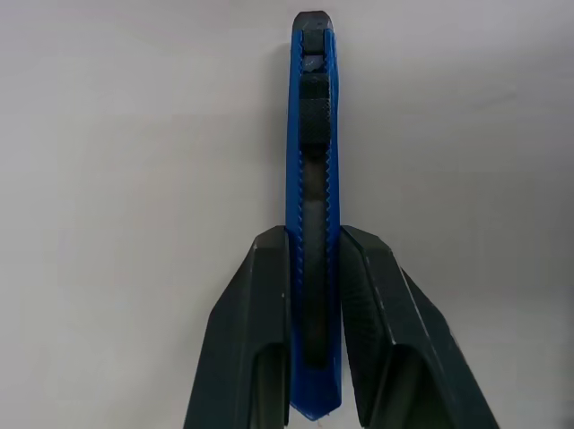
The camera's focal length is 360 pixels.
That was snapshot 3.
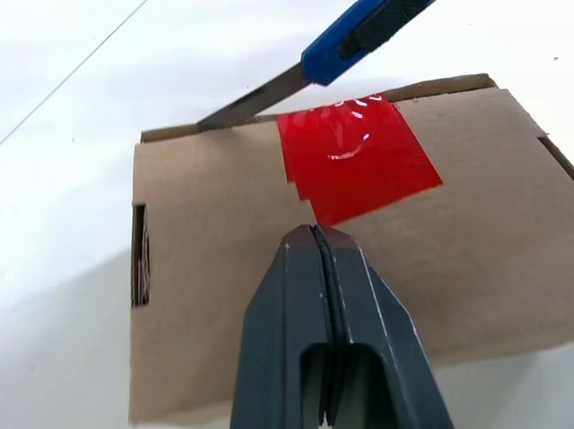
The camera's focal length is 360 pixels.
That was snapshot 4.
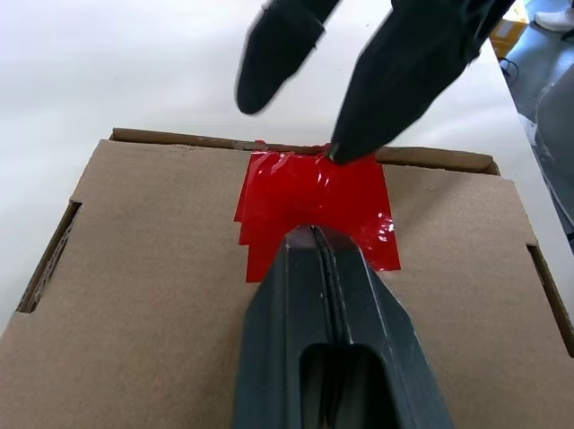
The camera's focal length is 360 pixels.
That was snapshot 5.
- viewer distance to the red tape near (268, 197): 11 cm
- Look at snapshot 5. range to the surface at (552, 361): 8 cm
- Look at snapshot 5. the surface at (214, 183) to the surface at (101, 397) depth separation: 4 cm
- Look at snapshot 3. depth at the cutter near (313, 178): 10 cm
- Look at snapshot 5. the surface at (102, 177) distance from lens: 11 cm
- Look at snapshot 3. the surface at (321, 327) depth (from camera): 8 cm
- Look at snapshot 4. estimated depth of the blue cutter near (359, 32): 11 cm
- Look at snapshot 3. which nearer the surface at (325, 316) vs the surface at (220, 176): The surface at (325, 316)
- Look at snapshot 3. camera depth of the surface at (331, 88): 10 cm
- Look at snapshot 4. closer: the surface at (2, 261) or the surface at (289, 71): The surface at (289, 71)
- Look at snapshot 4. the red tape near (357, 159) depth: 12 cm
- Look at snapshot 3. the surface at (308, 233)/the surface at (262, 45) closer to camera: The surface at (308, 233)
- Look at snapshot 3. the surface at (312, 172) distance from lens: 10 cm
